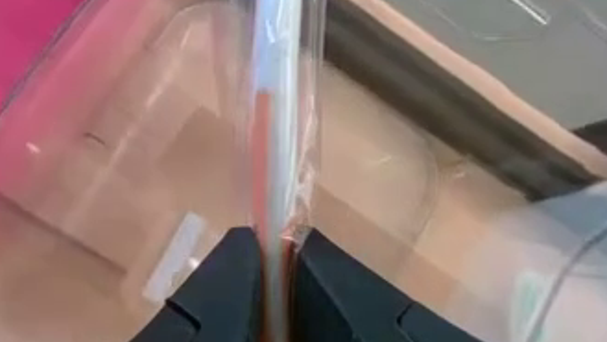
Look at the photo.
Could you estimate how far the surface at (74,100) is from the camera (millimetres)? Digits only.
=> 236
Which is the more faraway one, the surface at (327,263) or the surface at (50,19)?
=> surface at (50,19)
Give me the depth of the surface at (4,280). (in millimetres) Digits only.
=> 220
